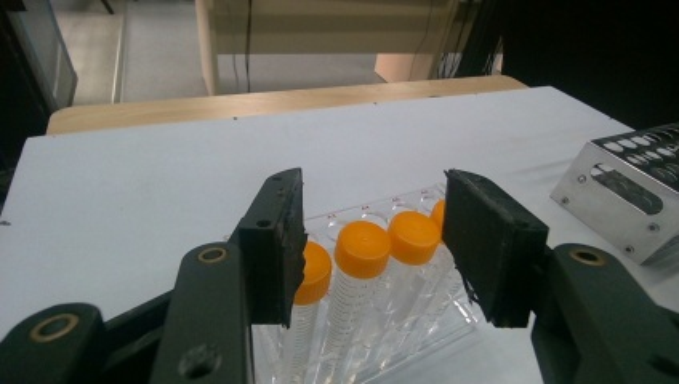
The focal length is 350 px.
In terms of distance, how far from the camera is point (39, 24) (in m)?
1.274

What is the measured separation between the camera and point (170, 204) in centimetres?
29.9

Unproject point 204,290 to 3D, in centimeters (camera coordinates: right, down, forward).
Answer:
(-2.4, 1.8, 6.3)

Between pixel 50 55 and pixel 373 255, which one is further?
pixel 50 55

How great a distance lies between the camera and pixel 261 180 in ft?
1.112

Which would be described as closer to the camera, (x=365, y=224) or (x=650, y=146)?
(x=365, y=224)

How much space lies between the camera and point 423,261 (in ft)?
0.455

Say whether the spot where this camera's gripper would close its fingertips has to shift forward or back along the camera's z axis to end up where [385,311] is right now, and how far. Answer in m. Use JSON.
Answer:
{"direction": "forward", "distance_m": 0.057}

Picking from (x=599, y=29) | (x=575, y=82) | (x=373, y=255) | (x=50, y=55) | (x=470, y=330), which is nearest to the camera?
(x=373, y=255)

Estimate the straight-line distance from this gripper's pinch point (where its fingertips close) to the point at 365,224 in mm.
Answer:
28

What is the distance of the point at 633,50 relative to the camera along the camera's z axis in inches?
40.54

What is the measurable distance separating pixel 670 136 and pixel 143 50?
8.781 ft

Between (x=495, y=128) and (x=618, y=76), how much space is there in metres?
0.919

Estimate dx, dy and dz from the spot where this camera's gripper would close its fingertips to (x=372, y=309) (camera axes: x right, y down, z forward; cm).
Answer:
(0.6, 5.5, 5.5)

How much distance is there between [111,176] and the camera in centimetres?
31.4

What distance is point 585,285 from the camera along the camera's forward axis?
0.063 meters

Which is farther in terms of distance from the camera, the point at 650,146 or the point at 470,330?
the point at 650,146

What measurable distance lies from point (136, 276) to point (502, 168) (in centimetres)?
38.9

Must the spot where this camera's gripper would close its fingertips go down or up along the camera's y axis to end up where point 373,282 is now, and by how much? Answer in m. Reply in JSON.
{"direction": "down", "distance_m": 0.034}

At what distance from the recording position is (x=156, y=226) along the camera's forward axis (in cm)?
27.8

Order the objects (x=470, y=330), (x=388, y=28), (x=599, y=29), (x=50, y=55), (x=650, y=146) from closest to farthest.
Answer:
(x=470, y=330)
(x=650, y=146)
(x=599, y=29)
(x=50, y=55)
(x=388, y=28)

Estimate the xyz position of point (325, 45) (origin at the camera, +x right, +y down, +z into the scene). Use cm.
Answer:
(-6.2, -68.8, 162.8)

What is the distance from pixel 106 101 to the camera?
5.627 feet

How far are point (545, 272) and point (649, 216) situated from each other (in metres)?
0.325

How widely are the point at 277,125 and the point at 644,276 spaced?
1.303 feet

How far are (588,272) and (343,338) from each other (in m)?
0.115

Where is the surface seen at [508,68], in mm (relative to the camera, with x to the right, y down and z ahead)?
(739, -543, 1511)
